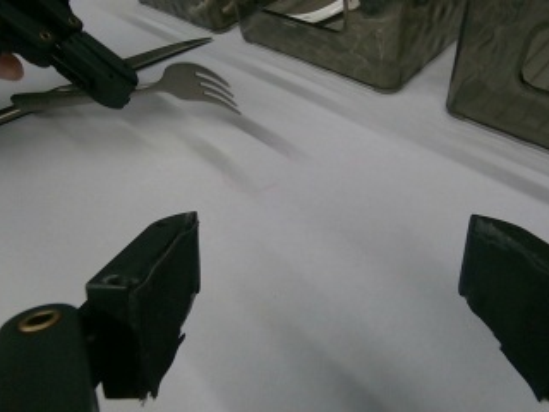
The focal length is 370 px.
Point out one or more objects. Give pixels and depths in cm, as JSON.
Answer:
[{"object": "fork", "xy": [187, 81], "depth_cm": 22.1}]

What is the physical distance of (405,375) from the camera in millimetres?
130

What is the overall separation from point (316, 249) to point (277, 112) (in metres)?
0.11

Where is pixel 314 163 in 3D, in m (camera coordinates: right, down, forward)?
(0.023, -0.023, 0.205)

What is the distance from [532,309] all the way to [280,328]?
0.10 meters

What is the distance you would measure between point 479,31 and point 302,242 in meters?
0.13

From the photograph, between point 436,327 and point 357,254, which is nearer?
point 436,327

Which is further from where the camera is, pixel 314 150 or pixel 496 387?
pixel 314 150

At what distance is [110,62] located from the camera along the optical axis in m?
0.22

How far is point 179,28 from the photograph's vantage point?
34.6 centimetres

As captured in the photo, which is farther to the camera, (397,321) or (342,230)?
(342,230)

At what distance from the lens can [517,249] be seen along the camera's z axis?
73mm

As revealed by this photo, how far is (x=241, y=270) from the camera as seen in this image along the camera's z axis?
0.17 metres

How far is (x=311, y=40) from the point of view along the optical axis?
24.8cm

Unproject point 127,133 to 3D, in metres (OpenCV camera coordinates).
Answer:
(-0.099, -0.049, 0.257)

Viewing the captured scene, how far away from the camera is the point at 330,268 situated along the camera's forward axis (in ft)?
0.53

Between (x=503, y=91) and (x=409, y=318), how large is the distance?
0.12m

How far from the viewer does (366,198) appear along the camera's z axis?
183 mm
